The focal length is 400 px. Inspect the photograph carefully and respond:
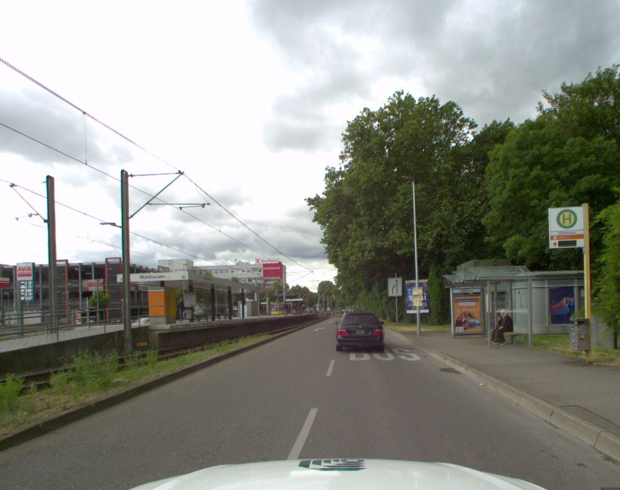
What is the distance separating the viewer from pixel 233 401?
6.53 meters

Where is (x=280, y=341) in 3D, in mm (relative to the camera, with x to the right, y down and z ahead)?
(-1402, 4599, 18920)

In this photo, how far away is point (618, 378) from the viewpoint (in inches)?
263

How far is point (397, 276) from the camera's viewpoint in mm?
39334

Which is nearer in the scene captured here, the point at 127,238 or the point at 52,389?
the point at 52,389

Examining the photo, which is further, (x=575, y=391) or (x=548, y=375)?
(x=548, y=375)

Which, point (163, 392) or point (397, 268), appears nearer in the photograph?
point (163, 392)

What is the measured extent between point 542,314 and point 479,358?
1021 centimetres

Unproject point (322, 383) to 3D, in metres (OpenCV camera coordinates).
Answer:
(0.28, 2.86, 8.14)

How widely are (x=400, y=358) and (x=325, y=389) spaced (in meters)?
5.36

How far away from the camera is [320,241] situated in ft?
137

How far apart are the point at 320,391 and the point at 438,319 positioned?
88.3ft

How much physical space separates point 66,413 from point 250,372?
4641mm

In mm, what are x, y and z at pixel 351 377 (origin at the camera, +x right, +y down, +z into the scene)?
(934, 2931, 8677)

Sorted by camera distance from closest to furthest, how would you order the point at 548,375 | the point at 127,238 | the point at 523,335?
the point at 548,375, the point at 523,335, the point at 127,238

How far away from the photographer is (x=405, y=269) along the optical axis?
37.3 metres

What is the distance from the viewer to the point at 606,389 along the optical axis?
5.94 m

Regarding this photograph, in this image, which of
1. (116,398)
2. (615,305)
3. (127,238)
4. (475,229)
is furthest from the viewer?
(475,229)

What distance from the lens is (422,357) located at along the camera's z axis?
40.3 ft

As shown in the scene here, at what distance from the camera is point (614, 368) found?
761cm

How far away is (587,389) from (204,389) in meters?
6.74

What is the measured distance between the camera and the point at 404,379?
27.6 feet

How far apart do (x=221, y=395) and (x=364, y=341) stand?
7.18m
